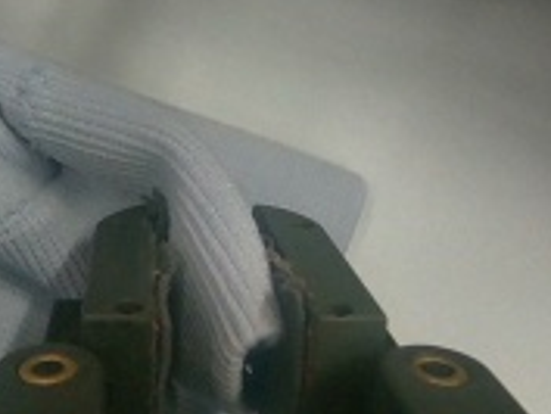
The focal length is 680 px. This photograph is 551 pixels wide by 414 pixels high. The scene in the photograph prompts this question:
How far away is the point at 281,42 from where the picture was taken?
0.162 metres

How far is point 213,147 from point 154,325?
0.074 metres

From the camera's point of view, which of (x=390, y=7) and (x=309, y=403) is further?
(x=390, y=7)

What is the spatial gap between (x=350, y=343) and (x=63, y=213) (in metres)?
0.062

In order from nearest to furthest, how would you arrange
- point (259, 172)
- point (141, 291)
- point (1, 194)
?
1. point (141, 291)
2. point (1, 194)
3. point (259, 172)

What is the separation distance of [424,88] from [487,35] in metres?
0.023

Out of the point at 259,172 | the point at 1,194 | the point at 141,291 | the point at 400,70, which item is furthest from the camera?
the point at 400,70

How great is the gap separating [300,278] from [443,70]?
0.097 metres

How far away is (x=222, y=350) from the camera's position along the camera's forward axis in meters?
0.089

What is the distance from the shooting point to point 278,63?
0.160 metres

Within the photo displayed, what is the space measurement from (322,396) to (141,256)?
1.15 inches

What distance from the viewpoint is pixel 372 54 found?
6.56 inches

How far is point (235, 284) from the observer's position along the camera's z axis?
90 mm

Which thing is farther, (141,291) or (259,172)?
(259,172)

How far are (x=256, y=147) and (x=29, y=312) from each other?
0.196 feet

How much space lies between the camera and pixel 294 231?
10.1 cm

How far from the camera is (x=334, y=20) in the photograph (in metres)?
0.168

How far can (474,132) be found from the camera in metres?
0.165

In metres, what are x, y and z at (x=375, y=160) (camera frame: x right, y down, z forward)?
(0.021, -0.010, 0.157)

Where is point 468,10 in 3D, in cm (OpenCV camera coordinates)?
(4.5, -4.7, 17.7)

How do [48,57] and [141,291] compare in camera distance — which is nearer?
[141,291]

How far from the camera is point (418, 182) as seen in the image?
15.7 cm

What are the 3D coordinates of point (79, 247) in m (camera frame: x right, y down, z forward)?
(-0.035, 0.007, 0.117)
